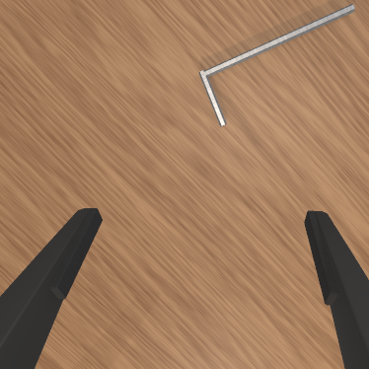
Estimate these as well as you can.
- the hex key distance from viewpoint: 124 mm
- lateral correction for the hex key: 24 mm to the right
